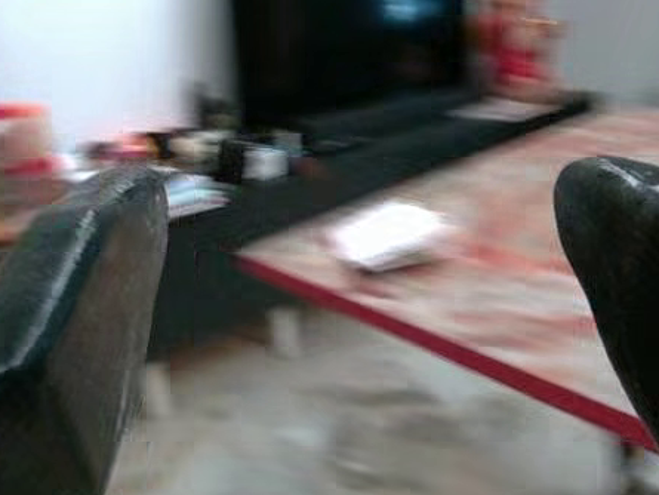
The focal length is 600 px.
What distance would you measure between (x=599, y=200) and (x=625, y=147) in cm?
87.2

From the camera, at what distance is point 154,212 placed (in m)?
0.091

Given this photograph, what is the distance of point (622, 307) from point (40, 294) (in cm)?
7.4

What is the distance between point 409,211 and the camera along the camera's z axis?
1.897 ft

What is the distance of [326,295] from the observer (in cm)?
49.2

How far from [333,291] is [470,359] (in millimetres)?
134

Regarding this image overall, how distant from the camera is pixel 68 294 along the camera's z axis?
6.0 cm

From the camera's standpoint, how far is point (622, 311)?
85mm

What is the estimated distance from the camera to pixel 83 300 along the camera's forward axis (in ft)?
0.204

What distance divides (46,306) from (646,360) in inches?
2.91

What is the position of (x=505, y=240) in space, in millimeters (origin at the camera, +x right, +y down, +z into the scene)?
(159, -7, 558)

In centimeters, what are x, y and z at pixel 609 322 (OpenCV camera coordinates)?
(4.0, 1.1, 9.0)

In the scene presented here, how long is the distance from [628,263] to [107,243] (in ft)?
0.219

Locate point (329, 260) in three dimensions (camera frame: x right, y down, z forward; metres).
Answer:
(-0.001, 0.011, 0.545)

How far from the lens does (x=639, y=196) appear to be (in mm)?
81

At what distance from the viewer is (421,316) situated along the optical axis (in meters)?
0.438

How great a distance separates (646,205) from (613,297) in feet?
0.048

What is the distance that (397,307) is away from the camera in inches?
17.82
